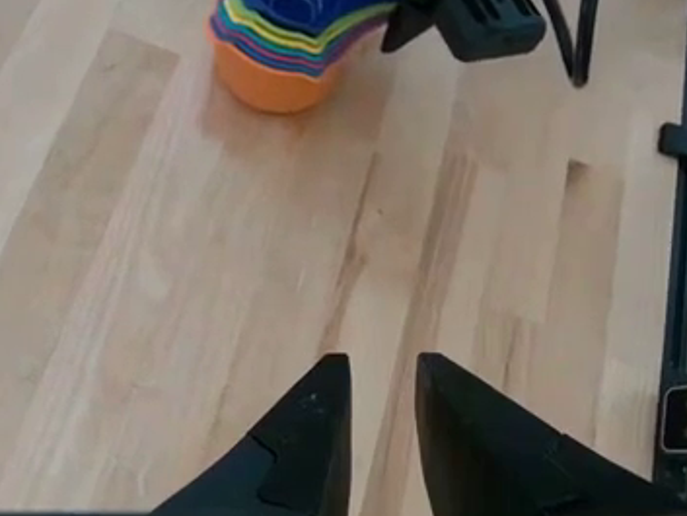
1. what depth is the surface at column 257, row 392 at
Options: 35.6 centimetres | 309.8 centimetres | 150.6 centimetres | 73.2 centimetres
35.6 centimetres
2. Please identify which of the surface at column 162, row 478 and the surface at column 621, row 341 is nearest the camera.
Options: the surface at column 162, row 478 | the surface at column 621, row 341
the surface at column 162, row 478
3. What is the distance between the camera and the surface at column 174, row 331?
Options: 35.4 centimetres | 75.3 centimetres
35.4 centimetres
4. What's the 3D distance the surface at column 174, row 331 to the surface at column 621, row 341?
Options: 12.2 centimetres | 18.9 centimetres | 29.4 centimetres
29.4 centimetres
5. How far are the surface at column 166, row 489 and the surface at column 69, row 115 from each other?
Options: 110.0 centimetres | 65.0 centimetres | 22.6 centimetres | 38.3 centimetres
22.6 centimetres
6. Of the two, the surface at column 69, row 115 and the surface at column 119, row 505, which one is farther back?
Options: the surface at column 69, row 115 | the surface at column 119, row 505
the surface at column 69, row 115
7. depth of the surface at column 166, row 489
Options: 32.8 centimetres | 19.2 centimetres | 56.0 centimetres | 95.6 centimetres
32.8 centimetres
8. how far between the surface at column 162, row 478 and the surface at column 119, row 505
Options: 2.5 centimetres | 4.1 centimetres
2.5 centimetres
